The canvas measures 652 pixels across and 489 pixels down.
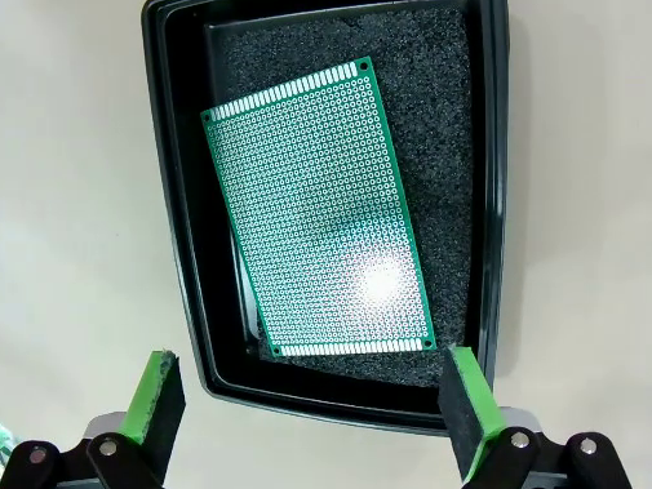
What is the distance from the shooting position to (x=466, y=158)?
16.6 cm

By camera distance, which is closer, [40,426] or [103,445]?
[103,445]

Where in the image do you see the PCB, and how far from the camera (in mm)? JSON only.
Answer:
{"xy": [316, 210], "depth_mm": 191}

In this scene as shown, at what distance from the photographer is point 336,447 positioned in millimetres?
243

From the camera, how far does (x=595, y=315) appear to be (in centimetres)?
17.4

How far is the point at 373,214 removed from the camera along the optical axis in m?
0.184

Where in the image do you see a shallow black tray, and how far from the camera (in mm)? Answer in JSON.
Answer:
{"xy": [167, 145], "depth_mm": 183}

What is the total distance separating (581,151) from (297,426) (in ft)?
0.651

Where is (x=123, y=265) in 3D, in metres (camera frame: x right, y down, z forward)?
(-0.117, 0.013, 0.250)

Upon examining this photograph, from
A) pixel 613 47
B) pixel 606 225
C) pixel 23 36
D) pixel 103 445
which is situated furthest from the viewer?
pixel 23 36

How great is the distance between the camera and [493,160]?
147 millimetres

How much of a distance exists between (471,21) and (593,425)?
190 millimetres

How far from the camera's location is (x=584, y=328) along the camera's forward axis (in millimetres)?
178

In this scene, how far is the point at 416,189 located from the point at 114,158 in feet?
0.520

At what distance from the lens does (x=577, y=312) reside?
17.6 cm

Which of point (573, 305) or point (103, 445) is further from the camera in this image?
point (573, 305)

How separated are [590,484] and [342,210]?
137 millimetres

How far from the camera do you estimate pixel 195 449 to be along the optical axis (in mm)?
287

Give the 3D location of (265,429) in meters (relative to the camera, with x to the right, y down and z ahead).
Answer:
(-0.034, 0.108, 0.256)
